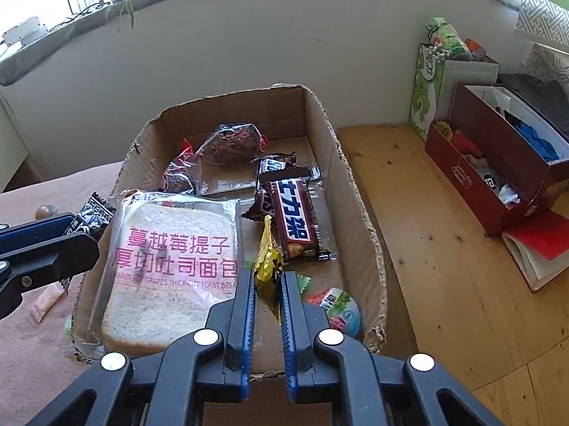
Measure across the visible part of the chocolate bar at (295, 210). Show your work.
Real size ≈ 6.1 cm
Opposite edges: (287, 179), (308, 257)
Size in pixels = √((308 - 287)² + (257 - 179)²) = 81 px
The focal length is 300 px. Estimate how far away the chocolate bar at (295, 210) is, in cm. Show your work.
Depth = focal length · real size / size in pixels = 300 · 6.1 / 81 = 22.6 cm
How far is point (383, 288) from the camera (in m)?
0.128
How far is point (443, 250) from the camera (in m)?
0.481
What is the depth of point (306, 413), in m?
0.143
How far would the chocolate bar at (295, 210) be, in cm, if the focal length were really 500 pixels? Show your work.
Depth = focal length · real size / size in pixels = 500 · 6.1 / 81 = 37.7 cm
